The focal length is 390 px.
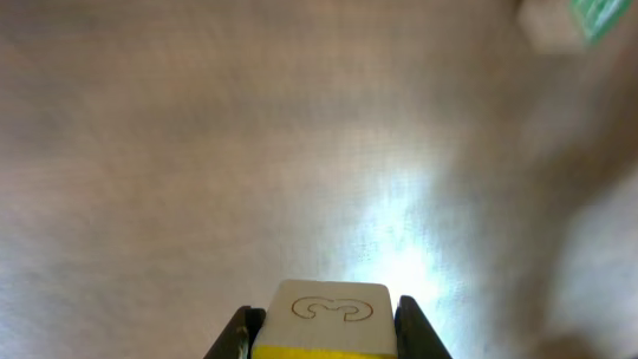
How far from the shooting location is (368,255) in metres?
0.229

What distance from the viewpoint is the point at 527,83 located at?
9.12 inches

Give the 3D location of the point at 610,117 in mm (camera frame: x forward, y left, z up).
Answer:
(262, -199, 42)

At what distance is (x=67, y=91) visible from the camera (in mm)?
159

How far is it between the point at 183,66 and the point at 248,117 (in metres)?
0.036

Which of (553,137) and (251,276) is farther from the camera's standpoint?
(553,137)

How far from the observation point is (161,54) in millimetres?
166

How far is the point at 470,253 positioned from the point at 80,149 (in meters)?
0.232

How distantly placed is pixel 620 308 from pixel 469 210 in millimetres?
212

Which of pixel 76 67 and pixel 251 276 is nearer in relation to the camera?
pixel 76 67

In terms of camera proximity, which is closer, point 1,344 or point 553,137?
point 1,344

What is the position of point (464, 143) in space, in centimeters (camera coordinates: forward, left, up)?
(22.9, -8.7, 2.1)

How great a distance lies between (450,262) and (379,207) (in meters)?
0.071

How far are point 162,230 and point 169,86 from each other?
0.069 meters

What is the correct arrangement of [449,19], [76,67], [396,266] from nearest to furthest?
[76,67] < [449,19] < [396,266]

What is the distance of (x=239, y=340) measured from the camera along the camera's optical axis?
2.88 inches

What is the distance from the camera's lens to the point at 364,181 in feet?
0.703

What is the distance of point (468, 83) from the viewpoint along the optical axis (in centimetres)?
21.9

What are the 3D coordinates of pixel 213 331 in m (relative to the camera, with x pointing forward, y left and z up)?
(0.210, 0.059, -0.084)

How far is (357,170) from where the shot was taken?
8.31 inches

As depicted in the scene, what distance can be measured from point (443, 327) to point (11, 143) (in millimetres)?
269

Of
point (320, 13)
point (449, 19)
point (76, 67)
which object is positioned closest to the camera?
point (76, 67)

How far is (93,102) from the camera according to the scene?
0.163 m
